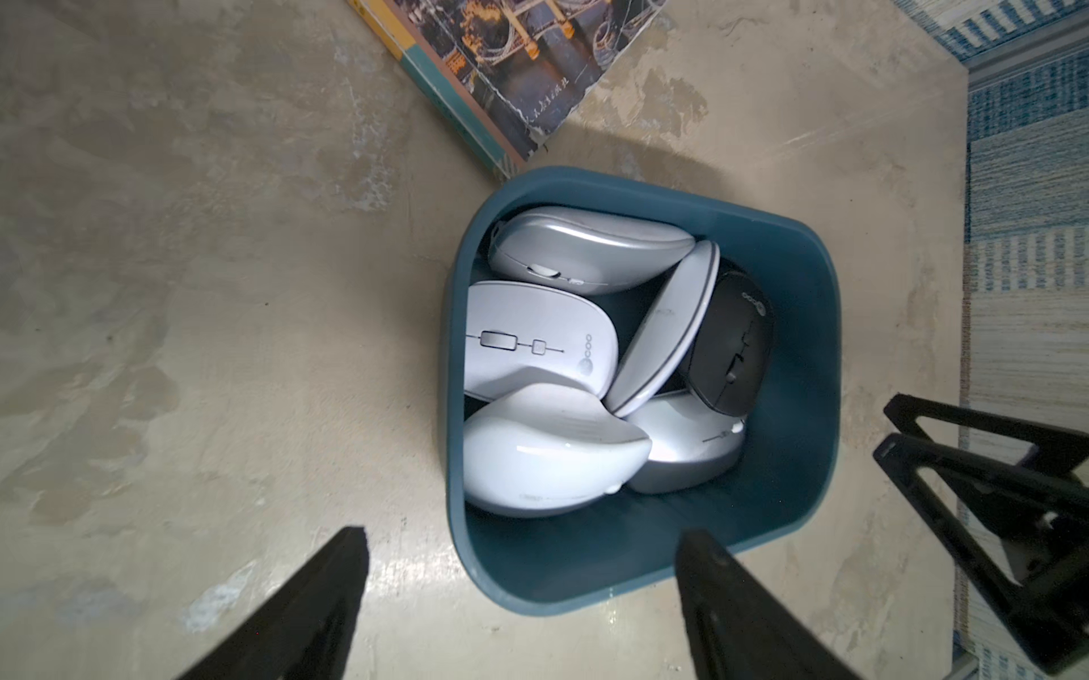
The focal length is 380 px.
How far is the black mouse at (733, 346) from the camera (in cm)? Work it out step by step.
Actual size ~ 8.1 cm
Edge pixels: (708, 405), (759, 288)
Size in the image = sqrt((759 - 708)**2 + (405 - 288)**2) = 128 px
Distance = focal length * actual size / size in the image = 380 * 8.1 / 128 = 24.0 cm
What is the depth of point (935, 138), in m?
0.44
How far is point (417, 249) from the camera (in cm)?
18.5
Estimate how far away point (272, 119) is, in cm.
15.9
